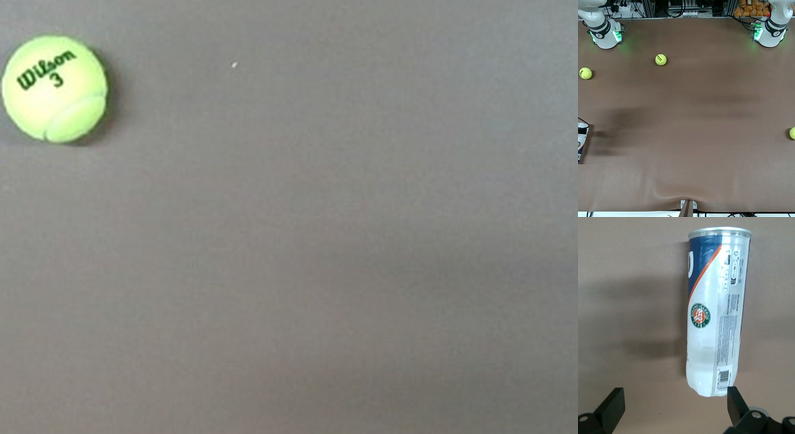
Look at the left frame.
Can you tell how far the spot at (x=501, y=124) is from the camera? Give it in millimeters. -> Close to 624 mm.
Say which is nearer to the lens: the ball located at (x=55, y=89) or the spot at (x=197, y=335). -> the ball located at (x=55, y=89)
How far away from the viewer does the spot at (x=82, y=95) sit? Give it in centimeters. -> Looks like 53.6 cm.
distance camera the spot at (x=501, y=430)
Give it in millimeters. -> I'd estimate 642 mm.
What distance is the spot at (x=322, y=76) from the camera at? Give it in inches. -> The camera is 23.8 in from the spot at (x=322, y=76).
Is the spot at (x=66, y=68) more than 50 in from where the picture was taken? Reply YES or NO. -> NO
